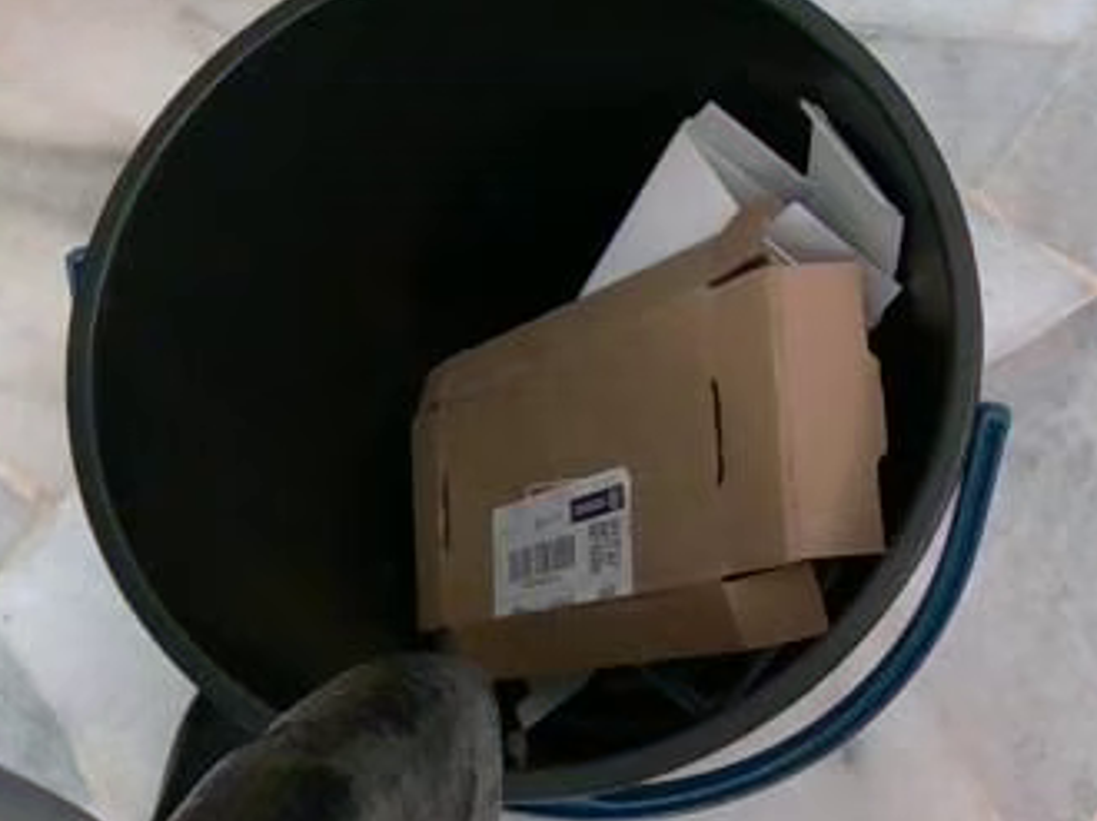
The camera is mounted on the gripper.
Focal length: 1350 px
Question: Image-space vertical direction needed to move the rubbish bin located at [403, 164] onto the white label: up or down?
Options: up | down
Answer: down

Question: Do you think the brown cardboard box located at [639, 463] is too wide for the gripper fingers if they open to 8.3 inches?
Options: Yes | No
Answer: No

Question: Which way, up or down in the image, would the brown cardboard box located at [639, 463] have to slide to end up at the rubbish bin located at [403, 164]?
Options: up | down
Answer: up

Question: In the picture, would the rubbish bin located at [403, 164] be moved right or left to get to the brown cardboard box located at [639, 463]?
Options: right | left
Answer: right

